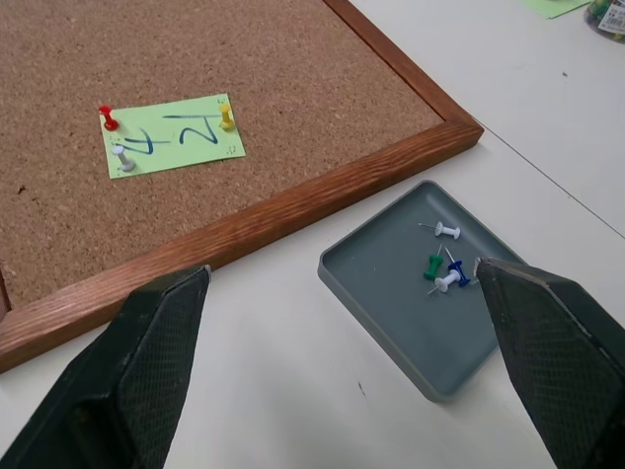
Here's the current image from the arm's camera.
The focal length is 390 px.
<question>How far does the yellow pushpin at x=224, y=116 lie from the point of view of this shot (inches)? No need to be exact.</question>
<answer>Maybe 9in.</answer>
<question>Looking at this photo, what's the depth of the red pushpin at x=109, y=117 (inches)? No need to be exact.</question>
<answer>Maybe 9in.</answer>
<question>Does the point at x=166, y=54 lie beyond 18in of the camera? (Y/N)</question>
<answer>N.</answer>
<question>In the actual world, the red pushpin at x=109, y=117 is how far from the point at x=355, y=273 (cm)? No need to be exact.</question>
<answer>I'd say 17cm.</answer>
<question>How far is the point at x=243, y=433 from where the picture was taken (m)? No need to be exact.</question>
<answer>Maybe 0.17m.</answer>
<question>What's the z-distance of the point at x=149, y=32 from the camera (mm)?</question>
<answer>Roughly 271mm from the viewpoint.</answer>
